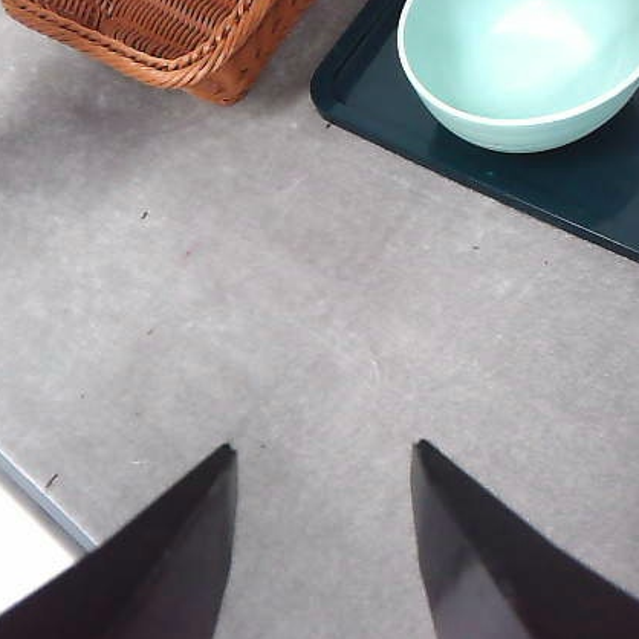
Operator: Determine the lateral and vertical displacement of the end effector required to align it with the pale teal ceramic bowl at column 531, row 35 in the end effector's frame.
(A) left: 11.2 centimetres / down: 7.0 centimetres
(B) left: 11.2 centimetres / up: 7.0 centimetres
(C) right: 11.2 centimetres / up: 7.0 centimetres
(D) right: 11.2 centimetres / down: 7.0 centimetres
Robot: (C) right: 11.2 centimetres / up: 7.0 centimetres
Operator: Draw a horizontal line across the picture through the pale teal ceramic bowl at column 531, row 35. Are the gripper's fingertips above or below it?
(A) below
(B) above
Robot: (A) below
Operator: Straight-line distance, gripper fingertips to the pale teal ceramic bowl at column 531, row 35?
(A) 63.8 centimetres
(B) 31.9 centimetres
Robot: (B) 31.9 centimetres
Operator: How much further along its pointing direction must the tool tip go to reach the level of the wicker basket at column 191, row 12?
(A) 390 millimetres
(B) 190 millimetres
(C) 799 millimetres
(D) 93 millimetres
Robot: (A) 390 millimetres
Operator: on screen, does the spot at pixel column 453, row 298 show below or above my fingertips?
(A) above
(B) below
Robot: (A) above
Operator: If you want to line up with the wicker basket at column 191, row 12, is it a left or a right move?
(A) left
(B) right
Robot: (A) left
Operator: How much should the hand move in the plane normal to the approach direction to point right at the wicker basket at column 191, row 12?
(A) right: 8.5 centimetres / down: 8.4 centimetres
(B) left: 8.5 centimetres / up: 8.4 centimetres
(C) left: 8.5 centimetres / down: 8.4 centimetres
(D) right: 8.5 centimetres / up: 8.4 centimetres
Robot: (B) left: 8.5 centimetres / up: 8.4 centimetres
